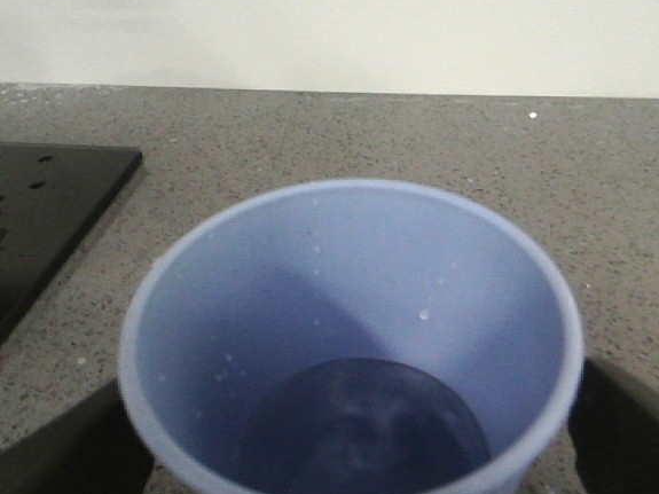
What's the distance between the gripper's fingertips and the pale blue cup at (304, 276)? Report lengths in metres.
That's about 0.039 m.

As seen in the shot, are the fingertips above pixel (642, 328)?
No.

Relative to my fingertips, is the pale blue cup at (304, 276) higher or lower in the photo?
The pale blue cup at (304, 276) is higher in the photo.

